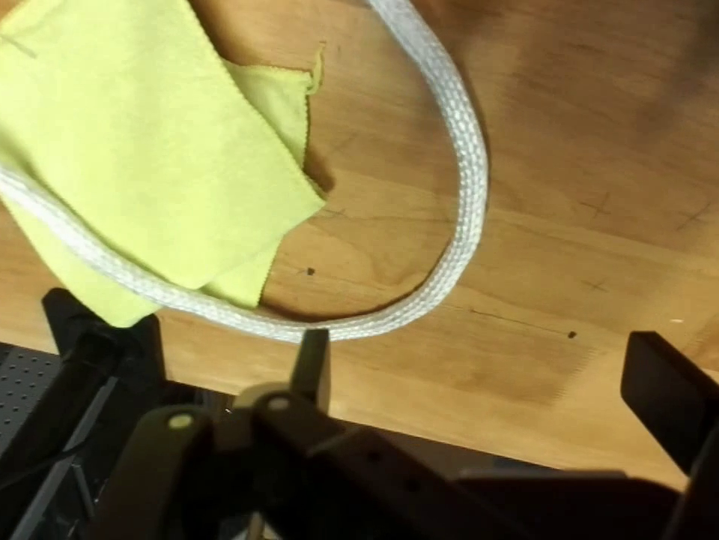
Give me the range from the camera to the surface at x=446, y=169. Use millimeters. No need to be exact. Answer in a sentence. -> The surface at x=446, y=169 sits about 259 millimetres away.
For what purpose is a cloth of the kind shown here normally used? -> It is normally used for wiping or cleaning surfaces.
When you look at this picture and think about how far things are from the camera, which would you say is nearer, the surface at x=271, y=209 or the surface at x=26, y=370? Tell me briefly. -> Going with the surface at x=271, y=209.
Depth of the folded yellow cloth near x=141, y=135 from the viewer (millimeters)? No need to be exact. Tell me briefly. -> 244 millimetres.
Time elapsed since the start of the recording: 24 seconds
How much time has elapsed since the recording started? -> 24 seconds
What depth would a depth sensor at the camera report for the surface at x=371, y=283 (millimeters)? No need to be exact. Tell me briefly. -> 318 millimetres, roughly.
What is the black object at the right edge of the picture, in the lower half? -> It appears to be one of the gripper's fingers.
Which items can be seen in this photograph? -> The photograph shows a cloth, a braided cord, a wooden surface, and black gripper parts.
